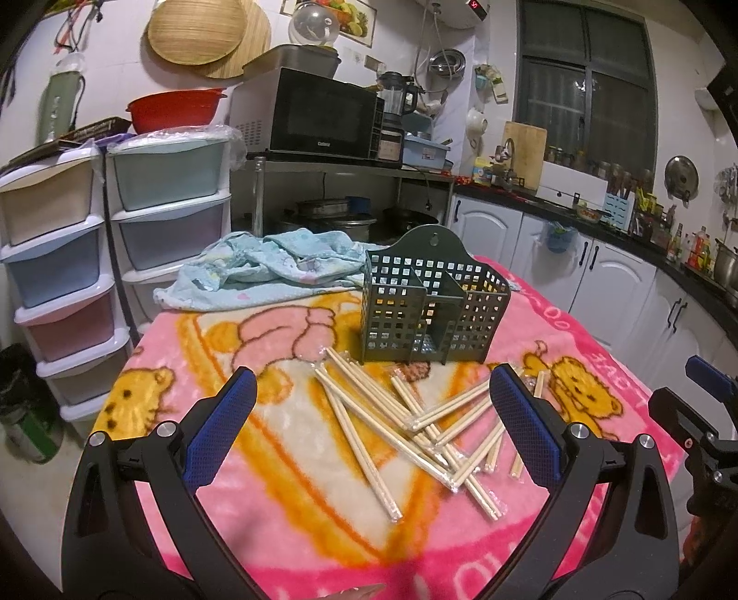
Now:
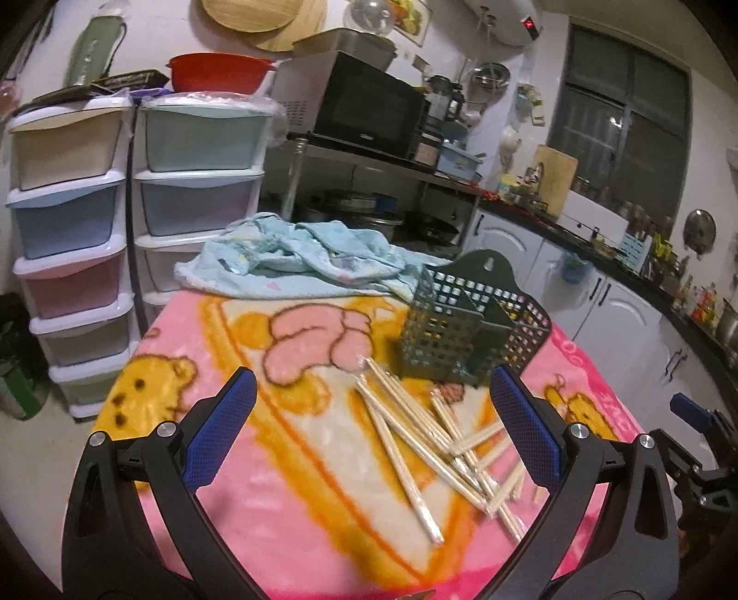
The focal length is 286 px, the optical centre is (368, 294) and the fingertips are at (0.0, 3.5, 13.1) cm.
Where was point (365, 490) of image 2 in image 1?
[321, 468]
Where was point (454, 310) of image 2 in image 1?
[398, 288]
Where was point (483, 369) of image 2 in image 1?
[446, 344]
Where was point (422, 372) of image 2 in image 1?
[381, 354]
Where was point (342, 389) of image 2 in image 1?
[303, 378]
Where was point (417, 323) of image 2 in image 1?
[366, 307]
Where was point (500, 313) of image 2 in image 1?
[453, 285]
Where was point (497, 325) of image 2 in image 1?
[449, 296]
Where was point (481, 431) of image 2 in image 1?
[445, 404]
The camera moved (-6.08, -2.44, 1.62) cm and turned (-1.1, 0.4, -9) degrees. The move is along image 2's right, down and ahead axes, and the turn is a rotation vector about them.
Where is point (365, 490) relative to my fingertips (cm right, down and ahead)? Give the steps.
Match in image 1: (321, 468)
Lens distortion: too large to triangulate
Estimated depth ≈ 19.2 cm
Right of the camera ≈ -0.3 cm
Down from the camera ≈ 16.0 cm
From the fingertips = (right, down, depth) - fingertips = (-0.3, 16.0, 19.2) - (0.0, 3.5, 13.1) = (-0.3, 12.5, 6.1) cm
Between the fingers? no
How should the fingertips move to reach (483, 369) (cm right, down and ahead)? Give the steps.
Match in image 1: (446, 344)
Lens distortion: too large to triangulate
Estimated depth ≈ 32.9 cm
Right of the camera ≈ 14.5 cm
Down from the camera ≈ 9.5 cm
From the fingertips = (right, down, depth) - fingertips = (14.5, 9.5, 32.9) - (0.0, 3.5, 13.1) = (14.5, 6.0, 19.8) cm
Between the fingers? no
